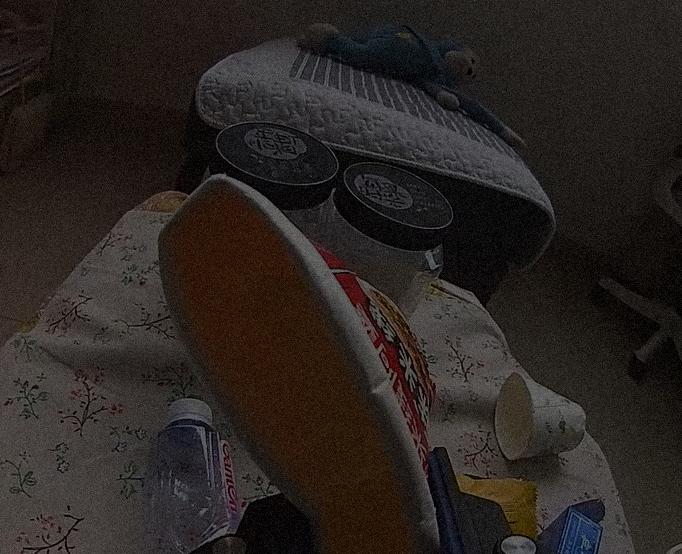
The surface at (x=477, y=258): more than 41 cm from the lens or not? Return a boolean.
true
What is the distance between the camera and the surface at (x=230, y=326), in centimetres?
8.0
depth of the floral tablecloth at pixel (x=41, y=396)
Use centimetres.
27.9
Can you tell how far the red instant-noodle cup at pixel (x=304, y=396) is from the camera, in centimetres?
7.5
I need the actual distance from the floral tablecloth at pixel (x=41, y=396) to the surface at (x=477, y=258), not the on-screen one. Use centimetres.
63.0
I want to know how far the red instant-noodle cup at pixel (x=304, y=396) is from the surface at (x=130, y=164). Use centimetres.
115.3
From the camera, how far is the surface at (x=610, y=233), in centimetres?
138.7
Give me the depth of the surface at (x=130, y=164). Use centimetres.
104.5
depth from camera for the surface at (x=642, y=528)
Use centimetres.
66.0
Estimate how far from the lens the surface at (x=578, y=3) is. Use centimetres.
93.4
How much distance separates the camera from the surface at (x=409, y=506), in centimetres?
7.1
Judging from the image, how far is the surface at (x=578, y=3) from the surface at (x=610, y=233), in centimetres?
81.8
